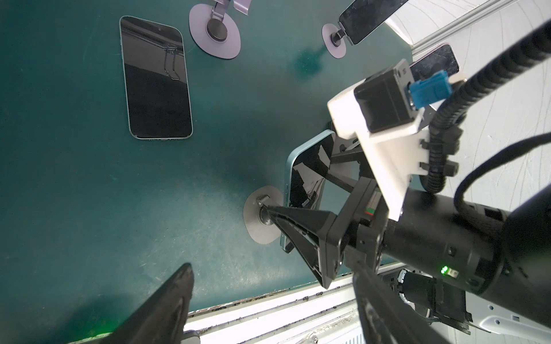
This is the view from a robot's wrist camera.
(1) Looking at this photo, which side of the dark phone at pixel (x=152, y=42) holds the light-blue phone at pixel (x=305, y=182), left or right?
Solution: right
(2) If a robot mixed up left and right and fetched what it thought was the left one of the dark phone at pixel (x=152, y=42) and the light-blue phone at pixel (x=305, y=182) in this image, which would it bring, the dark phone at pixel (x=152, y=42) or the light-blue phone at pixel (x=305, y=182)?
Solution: the light-blue phone
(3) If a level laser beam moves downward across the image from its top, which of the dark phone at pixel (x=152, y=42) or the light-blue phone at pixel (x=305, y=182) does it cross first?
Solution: the dark phone
